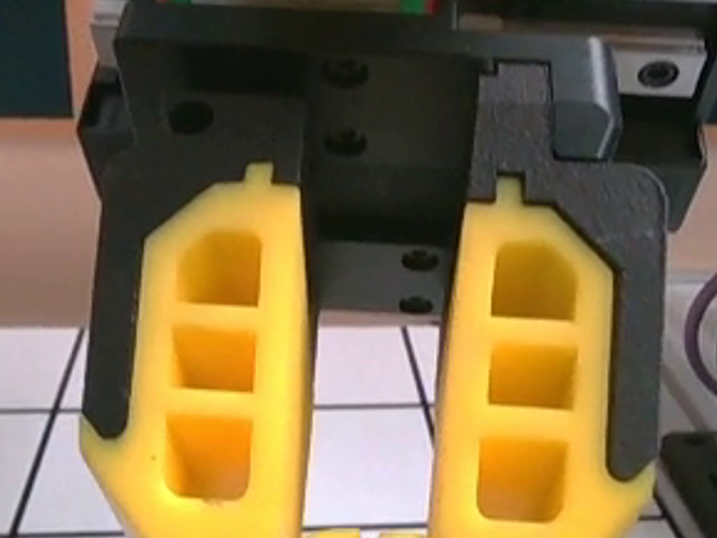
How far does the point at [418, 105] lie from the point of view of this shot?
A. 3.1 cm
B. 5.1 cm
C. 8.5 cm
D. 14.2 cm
D
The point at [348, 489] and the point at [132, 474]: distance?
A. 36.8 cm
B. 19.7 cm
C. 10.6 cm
A
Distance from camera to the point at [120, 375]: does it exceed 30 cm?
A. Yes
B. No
B
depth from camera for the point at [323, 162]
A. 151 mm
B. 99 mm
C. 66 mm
A
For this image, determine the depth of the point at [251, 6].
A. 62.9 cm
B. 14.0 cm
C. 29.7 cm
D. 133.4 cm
B
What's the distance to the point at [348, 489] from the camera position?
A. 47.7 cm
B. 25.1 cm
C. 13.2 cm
A
